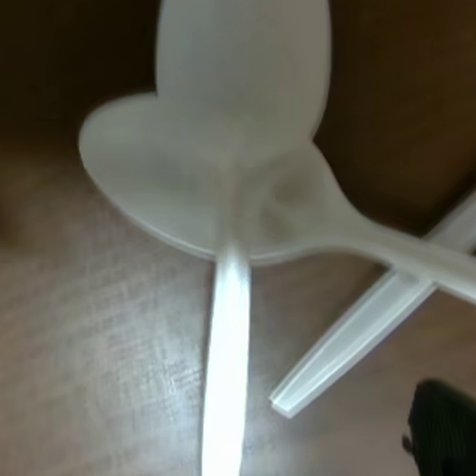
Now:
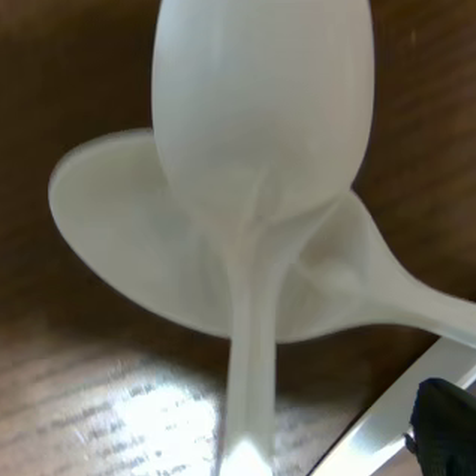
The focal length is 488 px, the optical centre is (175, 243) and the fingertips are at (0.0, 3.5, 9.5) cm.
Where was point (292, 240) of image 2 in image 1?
[264, 182]
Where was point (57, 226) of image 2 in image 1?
[84, 167]
